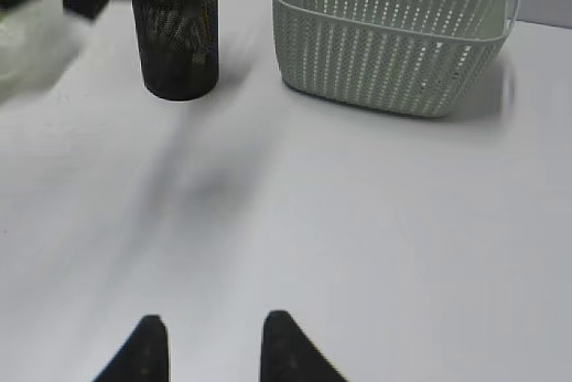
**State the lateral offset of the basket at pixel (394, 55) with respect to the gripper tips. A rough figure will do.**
About 6 inches to the right, I think.

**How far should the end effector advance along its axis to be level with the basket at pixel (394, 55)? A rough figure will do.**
The basket at pixel (394, 55) is 14 inches ahead.

